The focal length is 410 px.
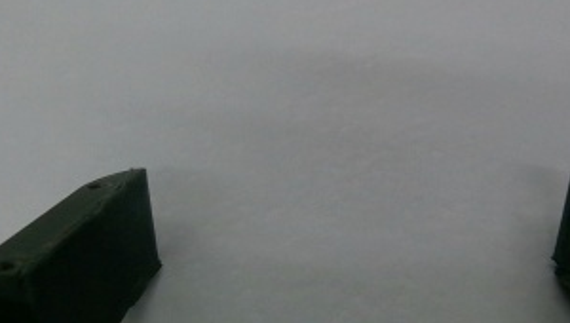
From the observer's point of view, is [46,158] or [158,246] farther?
[46,158]

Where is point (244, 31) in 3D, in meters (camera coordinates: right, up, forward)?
(-0.013, 0.041, 0.133)

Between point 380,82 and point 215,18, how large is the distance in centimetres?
5.8

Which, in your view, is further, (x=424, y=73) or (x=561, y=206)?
(x=424, y=73)

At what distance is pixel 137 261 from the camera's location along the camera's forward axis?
8.1 centimetres

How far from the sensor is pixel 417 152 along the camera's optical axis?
0.109 metres

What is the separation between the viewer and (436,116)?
0.371 feet

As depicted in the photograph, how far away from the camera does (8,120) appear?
0.124 m

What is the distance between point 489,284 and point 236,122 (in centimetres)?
7.7

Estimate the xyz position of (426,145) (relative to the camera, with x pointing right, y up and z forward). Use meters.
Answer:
(0.039, 0.004, 0.110)

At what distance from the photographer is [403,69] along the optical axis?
0.121 meters

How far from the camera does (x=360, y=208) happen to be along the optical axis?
0.339 feet

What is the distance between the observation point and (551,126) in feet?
0.358

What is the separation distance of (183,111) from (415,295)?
0.079m

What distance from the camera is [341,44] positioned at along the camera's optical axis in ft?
0.417

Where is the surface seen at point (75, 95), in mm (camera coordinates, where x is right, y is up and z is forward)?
(-61, 19, 126)

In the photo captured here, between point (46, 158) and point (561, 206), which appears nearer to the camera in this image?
point (561, 206)

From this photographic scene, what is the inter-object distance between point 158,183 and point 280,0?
0.072 meters

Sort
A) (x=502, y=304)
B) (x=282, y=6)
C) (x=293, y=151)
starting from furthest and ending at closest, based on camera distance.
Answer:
(x=282, y=6) → (x=293, y=151) → (x=502, y=304)

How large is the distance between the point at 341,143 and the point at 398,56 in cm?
3.6

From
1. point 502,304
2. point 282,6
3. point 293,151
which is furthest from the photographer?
point 282,6

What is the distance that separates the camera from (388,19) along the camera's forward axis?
130mm

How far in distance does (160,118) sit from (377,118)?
61 mm
